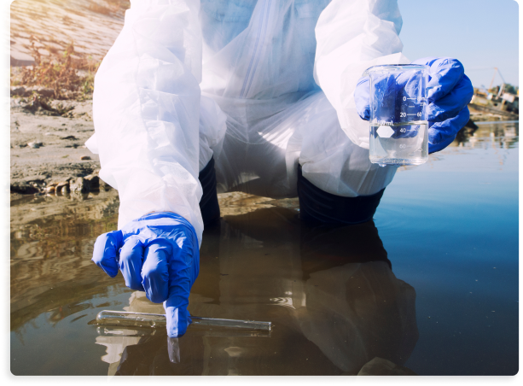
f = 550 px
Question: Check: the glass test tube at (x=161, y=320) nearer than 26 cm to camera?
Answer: No.

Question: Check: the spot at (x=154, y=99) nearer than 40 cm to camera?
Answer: No.

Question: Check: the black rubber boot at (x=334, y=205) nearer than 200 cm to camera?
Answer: Yes.

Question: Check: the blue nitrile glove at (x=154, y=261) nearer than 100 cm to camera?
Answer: Yes.

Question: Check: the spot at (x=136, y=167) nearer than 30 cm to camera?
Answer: No.

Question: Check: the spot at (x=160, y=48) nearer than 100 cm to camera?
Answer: Yes.

